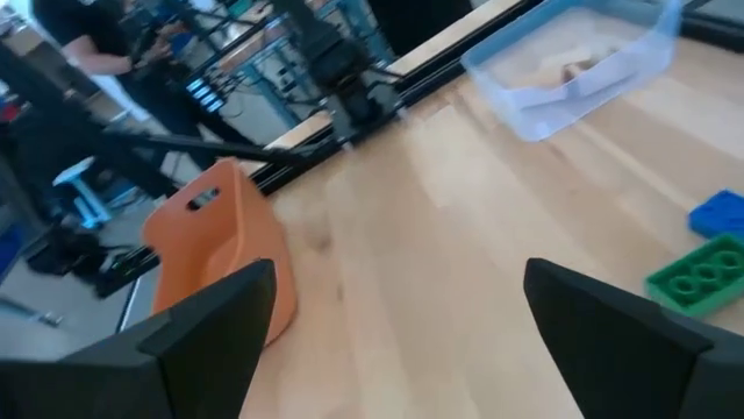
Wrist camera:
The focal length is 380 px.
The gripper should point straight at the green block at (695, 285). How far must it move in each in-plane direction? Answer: 8 inches to the right / 3 inches down.
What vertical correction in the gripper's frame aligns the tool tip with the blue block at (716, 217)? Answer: 2 inches down.
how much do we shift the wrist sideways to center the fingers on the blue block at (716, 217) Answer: 9 inches to the right.
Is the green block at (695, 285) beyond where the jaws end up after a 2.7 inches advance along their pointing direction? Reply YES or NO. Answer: YES.
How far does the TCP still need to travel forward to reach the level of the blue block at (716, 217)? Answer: 6 inches.
